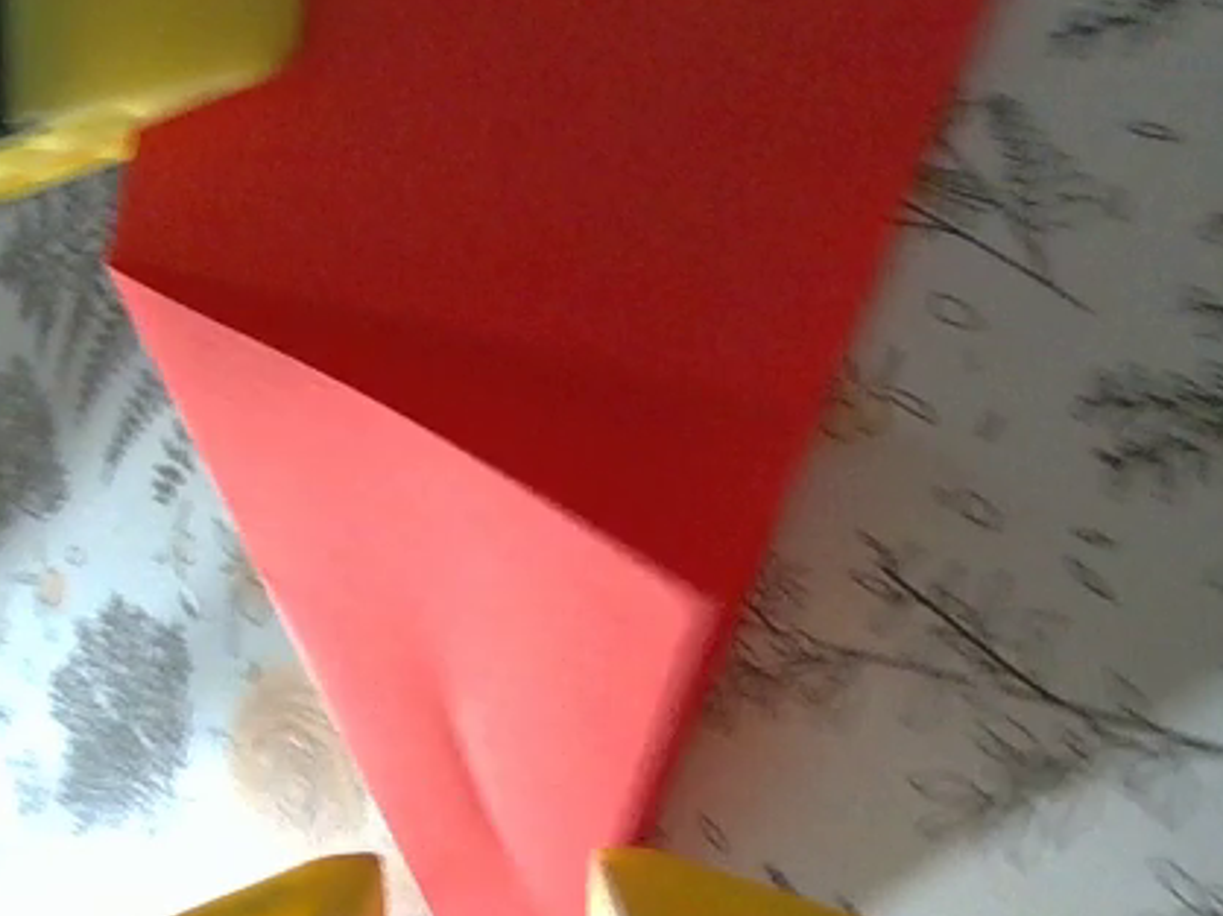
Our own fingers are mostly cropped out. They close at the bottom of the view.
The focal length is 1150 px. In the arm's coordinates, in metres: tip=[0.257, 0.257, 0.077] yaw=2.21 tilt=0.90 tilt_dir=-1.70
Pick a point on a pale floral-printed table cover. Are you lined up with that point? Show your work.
Pale floral-printed table cover: at (1057, 709)
Spot straight below the gripper: (845, 807)
Offset right in the picture ≈ 0.026 m
Offset up in the picture ≈ 0.013 m
Picture right, in the arm's axes = (cos(yaw), sin(yaw)) = (cos(2.21), sin(2.21)) = (-0.597, 0.803)
Picture up, in the arm's axes = (-sin(yaw), cos(yaw)) = (-0.803, -0.597)
Move = offset right · picture right + offset up · picture up = 0.026 · (-0.597, 0.803) + 0.013 · (-0.803, -0.597) = (-0.026, 0.013) m
Goal = tip + move = (0.257, 0.257) + (-0.026, 0.013) = (0.231, 0.270) m
Length of the move = √((-0.026)² + 0.013²) = 0.029 m
Lined up (within 0.02 m)? 0.029 ≥ 0.02, so no
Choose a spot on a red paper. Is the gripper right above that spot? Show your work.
Red paper: at (490, 291)
Spot straight below the gripper: (845, 807)
Offset right in the picture ≈ -0.033 m
Offset up in the picture ≈ 0.068 m
Picture right, in the arm's axes = (cos(yaw), sin(yaw)) = (cos(2.21), sin(2.21)) = (-0.597, 0.803)
Picture up, in the arm's axes = (-sin(yaw), cos(yaw)) = (-0.803, -0.597)
Move = offset right · picture right + offset up · picture up = -0.033 · (-0.597, 0.803) + 0.068 · (-0.803, -0.597) = (-0.035, -0.067) m
Goal = tip + move = (0.257, 0.257) + (-0.035, -0.067) = (0.222, 0.190) m
Length of the move = √((-0.035)² + (-0.067)²) = 0.076 m
Lined up (within 0.02 m)? 0.076 ≥ 0.02, so no
